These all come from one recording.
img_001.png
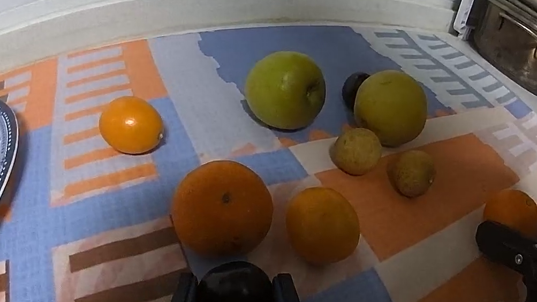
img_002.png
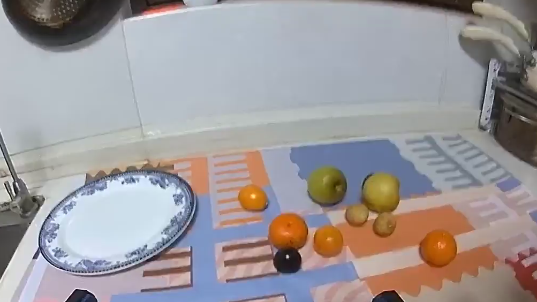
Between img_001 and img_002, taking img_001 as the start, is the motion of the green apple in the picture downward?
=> yes
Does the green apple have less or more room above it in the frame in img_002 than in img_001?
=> more
